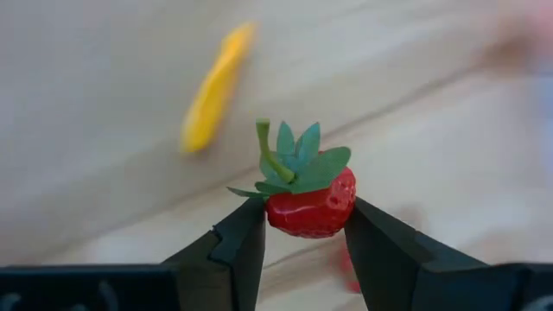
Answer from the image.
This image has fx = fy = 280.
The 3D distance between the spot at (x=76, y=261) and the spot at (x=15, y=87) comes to 92 millimeters.
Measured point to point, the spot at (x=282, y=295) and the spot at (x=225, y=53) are 139 millimeters apart.
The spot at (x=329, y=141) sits 160 millimeters from the camera.
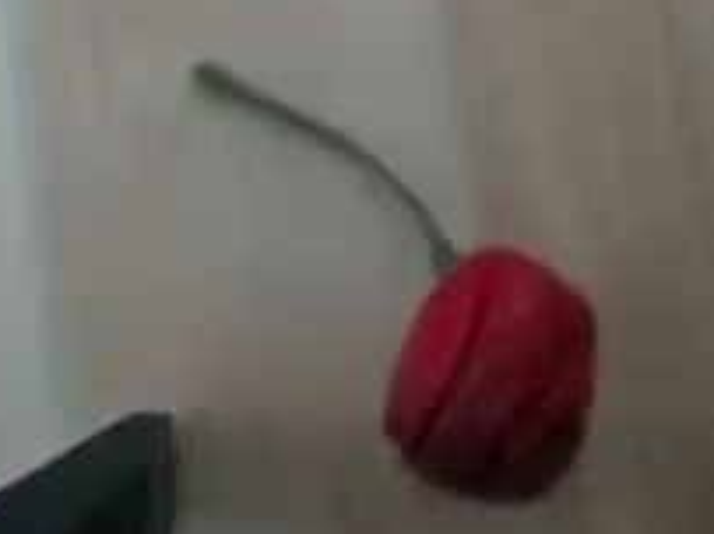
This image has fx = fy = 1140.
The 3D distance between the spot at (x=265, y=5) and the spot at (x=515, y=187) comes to 32 millimeters.
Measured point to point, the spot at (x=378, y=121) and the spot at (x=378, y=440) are 33 millimeters apart.
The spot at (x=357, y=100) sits 117 millimeters from the camera.
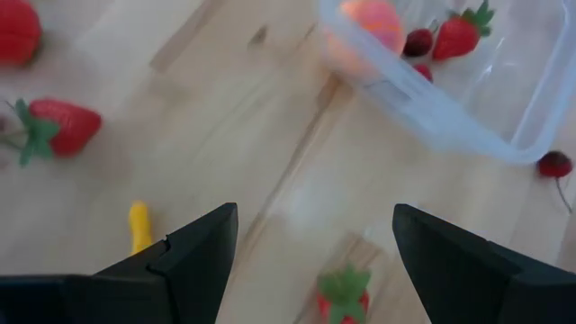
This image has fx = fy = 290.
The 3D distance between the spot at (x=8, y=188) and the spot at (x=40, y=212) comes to 22 millimeters.
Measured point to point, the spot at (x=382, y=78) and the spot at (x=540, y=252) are 209 millimeters apart.
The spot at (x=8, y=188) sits 166 millimeters from the camera.
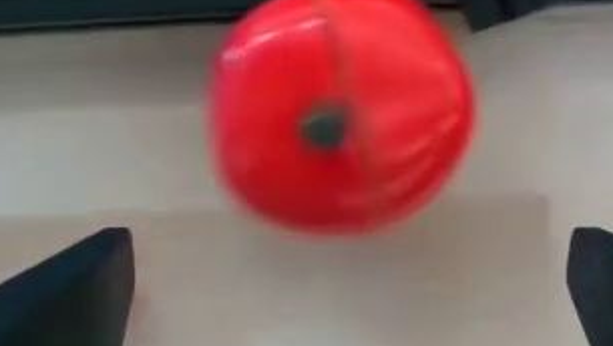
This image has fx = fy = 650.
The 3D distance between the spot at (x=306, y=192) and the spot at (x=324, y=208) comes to 5 millimeters.
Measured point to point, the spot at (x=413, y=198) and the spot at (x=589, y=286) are 43 millimeters apart.
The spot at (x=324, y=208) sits 135 millimeters from the camera.
